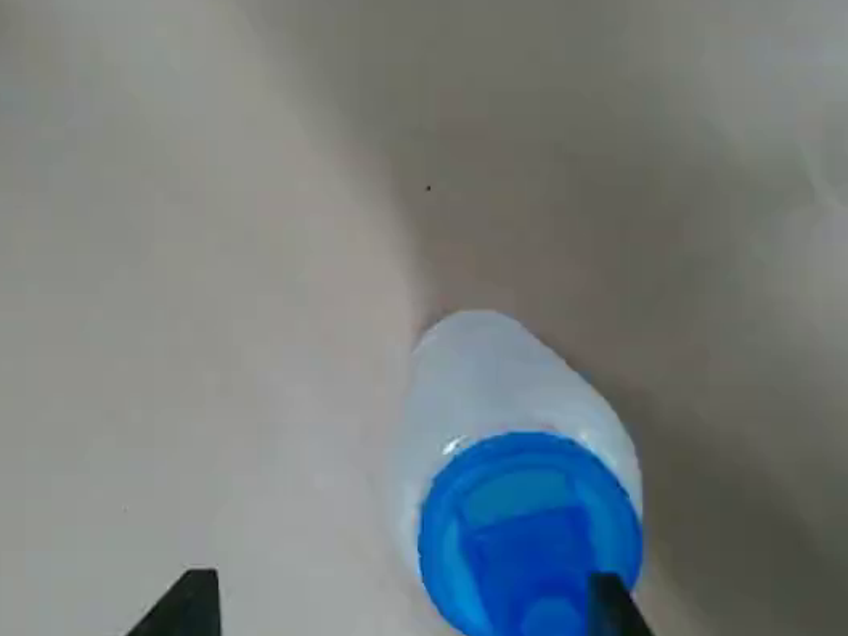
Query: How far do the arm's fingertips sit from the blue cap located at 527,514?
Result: Approximately 35 millimeters.
